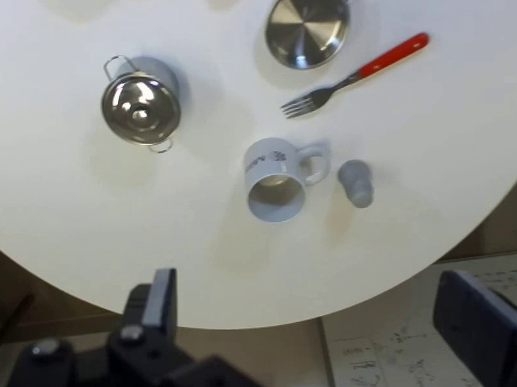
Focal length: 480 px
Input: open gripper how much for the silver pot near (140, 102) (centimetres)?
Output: 9cm.
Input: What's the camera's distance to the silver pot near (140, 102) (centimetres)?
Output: 55cm.
